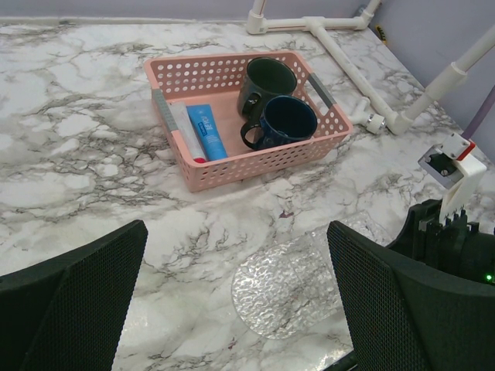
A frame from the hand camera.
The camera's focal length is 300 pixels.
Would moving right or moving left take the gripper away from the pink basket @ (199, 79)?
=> Right.
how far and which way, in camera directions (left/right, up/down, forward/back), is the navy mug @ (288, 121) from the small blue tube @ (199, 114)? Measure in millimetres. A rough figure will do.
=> Right 151 mm, then down 12 mm, then forward 5 mm.
